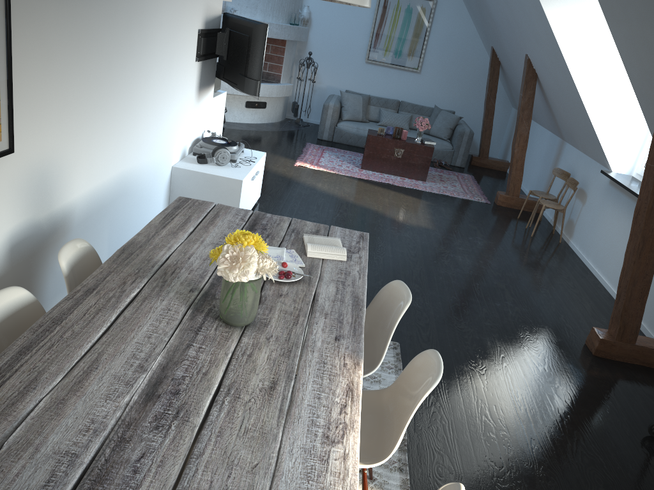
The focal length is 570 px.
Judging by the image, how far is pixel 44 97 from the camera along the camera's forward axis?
263cm

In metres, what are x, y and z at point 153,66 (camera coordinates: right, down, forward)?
(-1.19, -1.23, 3.88)

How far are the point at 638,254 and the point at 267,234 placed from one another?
8.28 ft

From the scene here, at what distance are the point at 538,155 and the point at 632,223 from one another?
14.6ft

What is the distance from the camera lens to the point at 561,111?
6539mm

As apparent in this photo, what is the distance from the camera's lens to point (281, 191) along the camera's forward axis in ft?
20.7

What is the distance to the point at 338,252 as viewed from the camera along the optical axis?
9.40ft

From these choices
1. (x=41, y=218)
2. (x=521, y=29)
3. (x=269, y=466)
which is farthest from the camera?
(x=521, y=29)

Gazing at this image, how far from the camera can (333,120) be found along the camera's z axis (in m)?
8.99

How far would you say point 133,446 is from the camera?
1.49 m

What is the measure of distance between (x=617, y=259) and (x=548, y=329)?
4.76ft

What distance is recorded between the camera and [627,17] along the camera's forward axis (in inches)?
139

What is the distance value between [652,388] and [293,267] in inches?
108

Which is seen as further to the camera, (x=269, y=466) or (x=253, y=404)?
(x=253, y=404)

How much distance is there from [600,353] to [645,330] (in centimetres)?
79

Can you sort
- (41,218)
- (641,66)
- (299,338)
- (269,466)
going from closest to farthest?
(269,466)
(299,338)
(41,218)
(641,66)

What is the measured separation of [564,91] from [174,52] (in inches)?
158

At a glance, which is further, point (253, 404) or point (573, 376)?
point (573, 376)

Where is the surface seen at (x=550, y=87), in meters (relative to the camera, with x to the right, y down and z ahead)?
(2.55, -1.79, 6.45)

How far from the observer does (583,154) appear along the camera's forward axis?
6.49m

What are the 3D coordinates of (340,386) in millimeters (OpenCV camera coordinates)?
(44, 474, 1891)

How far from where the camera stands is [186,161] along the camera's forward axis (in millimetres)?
4936
